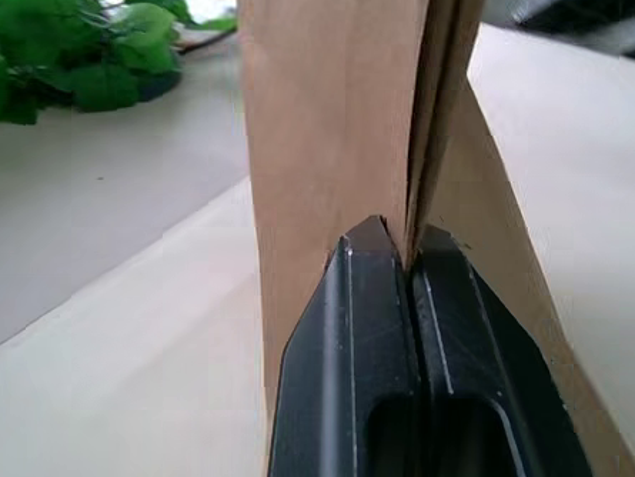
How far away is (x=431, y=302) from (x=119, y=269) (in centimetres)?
21.9

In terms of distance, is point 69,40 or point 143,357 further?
point 69,40

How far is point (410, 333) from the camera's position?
0.065 metres

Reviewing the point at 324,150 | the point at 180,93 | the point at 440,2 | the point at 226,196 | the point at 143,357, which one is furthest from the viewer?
the point at 180,93

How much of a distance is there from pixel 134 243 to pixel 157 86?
0.611 ft

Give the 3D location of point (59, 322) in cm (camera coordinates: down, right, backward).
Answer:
(3.4, -10.5, -23.4)

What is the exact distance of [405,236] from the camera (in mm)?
75

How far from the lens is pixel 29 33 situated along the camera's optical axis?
1.193 ft

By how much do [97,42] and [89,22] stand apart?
0.017 metres

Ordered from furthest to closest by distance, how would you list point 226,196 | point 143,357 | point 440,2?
1. point 226,196
2. point 143,357
3. point 440,2

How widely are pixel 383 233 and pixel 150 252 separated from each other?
211 mm

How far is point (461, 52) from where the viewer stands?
6.5 cm

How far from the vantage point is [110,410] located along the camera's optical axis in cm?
19.8

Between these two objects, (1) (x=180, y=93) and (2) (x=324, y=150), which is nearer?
(2) (x=324, y=150)

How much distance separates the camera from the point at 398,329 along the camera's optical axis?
64 mm

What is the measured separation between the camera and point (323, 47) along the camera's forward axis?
0.112 metres

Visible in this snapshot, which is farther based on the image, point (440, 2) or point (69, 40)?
point (69, 40)

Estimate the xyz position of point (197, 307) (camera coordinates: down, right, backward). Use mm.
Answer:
(29, -50, -240)

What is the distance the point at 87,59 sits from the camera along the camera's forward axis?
1.307ft

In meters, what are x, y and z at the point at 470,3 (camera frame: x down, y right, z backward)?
(-0.027, 0.018, -0.062)

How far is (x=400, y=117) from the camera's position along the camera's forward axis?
2.85 inches

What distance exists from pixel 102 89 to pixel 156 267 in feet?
0.632
